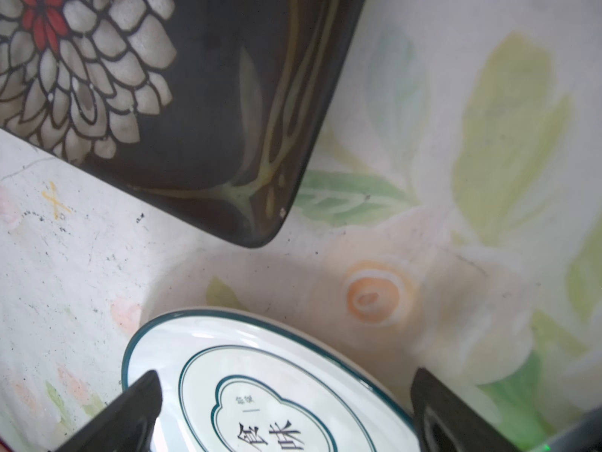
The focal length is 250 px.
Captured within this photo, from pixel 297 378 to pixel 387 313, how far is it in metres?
0.051

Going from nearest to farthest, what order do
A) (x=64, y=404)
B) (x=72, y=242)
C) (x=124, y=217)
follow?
(x=124, y=217) < (x=72, y=242) < (x=64, y=404)

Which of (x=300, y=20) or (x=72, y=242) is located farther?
(x=72, y=242)

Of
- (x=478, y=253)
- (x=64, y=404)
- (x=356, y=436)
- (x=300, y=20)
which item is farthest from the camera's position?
(x=64, y=404)

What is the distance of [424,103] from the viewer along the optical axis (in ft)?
0.274

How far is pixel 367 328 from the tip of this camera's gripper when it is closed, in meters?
0.044

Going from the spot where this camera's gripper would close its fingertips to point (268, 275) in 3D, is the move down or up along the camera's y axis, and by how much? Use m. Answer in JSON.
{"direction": "up", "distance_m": 0.032}

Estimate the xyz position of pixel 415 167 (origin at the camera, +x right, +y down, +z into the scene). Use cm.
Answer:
(3.9, -1.8, 8.9)

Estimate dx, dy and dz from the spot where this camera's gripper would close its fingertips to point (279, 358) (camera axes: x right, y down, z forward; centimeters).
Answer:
(-0.3, 0.3, 2.4)

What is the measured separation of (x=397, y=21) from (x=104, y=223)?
0.172m

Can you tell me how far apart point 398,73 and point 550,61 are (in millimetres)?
37

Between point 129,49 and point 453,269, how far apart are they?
0.142 meters

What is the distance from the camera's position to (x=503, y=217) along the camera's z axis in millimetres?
87

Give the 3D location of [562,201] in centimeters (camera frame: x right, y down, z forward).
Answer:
(7.8, -0.7, 8.1)

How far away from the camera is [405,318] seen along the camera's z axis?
10.7cm

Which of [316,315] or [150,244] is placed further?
[150,244]

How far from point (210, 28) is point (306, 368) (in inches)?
4.95

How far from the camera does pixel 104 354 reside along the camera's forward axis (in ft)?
0.641

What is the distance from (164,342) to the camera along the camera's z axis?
0.133m

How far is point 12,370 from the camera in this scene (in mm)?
283

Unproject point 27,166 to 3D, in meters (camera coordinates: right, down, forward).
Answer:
(-0.178, -0.036, 0.155)

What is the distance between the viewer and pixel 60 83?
10.8 cm

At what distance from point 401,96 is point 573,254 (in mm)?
71

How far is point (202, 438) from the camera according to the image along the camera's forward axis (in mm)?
162

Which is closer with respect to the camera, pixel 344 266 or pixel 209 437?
pixel 344 266

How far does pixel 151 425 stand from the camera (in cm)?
8.0

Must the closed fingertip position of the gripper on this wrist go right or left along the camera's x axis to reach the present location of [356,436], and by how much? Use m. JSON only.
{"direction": "right", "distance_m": 0.033}
